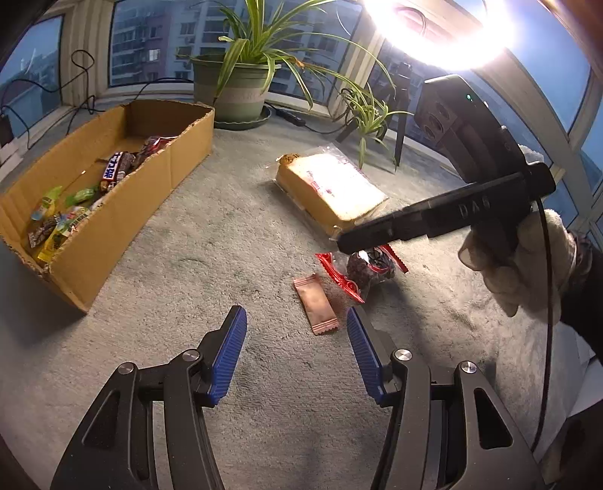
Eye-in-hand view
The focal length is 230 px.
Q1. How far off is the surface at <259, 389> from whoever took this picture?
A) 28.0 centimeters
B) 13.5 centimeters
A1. B) 13.5 centimeters

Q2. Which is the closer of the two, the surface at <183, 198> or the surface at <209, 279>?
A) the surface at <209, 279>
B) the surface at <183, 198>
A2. A) the surface at <209, 279>

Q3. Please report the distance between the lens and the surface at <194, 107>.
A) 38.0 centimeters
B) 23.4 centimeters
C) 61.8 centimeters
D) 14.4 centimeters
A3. B) 23.4 centimeters

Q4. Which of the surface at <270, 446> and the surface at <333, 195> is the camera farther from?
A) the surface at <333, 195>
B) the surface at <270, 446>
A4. A) the surface at <333, 195>

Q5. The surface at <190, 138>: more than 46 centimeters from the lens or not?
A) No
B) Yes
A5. A) No

